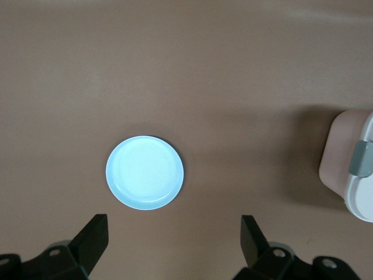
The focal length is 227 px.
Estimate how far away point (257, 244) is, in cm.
11.5
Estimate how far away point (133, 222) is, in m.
0.58
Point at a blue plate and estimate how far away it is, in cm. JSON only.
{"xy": [144, 172], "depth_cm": 55.5}
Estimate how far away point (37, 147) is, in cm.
54.4
